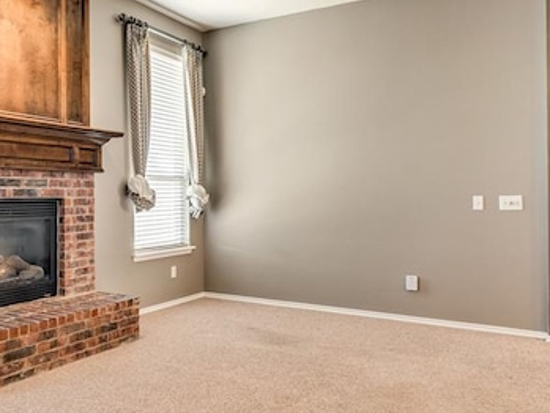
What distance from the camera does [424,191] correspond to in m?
4.98

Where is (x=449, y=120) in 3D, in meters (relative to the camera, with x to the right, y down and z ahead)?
(1.55, -0.77, 4.86)

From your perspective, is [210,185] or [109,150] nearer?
[109,150]

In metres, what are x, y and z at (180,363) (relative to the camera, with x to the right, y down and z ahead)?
(-0.65, 1.07, 3.63)

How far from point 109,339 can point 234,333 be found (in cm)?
104

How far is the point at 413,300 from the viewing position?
5026mm

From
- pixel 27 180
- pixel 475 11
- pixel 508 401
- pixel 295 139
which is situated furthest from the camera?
pixel 295 139

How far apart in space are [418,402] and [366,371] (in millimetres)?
556

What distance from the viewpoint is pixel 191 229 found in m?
5.83

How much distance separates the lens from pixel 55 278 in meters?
4.23

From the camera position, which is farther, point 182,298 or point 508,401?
point 182,298

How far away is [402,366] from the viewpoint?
3689 mm

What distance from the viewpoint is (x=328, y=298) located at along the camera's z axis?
17.8ft

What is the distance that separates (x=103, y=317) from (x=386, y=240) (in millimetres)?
2687

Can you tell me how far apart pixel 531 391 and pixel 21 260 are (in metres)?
3.58

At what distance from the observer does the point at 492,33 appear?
15.2ft

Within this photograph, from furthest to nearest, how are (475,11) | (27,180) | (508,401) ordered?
1. (475,11)
2. (27,180)
3. (508,401)

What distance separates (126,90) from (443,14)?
9.71 feet

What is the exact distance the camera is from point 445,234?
490cm

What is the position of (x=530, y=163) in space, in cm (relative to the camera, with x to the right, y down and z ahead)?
(209, -36, 456)

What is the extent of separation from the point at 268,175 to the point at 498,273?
7.79 ft

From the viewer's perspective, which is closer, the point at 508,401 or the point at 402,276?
the point at 508,401

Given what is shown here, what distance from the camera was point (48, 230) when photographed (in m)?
4.18
